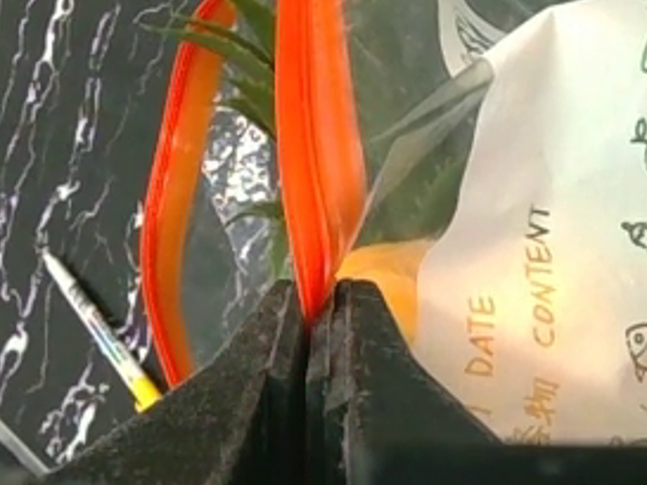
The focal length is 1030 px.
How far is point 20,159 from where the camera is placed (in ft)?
2.199

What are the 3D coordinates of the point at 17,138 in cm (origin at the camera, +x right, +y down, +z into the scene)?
(-19.8, -6.9, 67.6)

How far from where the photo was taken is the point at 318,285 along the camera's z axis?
14.1cm

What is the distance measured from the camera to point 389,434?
89 mm

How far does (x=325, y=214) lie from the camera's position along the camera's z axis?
145 millimetres

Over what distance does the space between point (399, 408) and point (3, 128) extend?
64.0 centimetres

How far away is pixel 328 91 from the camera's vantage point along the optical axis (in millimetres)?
154

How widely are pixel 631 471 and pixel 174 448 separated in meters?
0.058

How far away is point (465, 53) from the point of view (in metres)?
0.174

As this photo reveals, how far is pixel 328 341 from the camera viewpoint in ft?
0.406

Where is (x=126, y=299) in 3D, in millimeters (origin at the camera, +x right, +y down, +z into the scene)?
(-108, 31, 579)

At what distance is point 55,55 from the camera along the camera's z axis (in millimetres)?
657

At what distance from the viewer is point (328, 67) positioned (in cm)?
15.7

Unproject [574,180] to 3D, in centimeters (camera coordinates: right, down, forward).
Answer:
(4.0, -1.0, 16.2)
